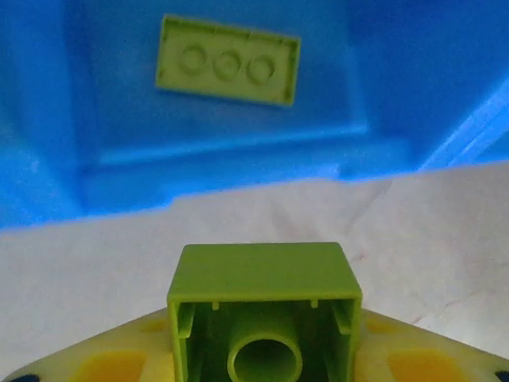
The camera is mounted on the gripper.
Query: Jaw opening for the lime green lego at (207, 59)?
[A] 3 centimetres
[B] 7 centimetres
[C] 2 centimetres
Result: [A] 3 centimetres
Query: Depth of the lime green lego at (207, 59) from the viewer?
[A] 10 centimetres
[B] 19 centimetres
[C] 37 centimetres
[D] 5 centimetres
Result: [B] 19 centimetres
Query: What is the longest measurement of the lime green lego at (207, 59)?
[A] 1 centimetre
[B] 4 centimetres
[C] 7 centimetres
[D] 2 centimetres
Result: [C] 7 centimetres
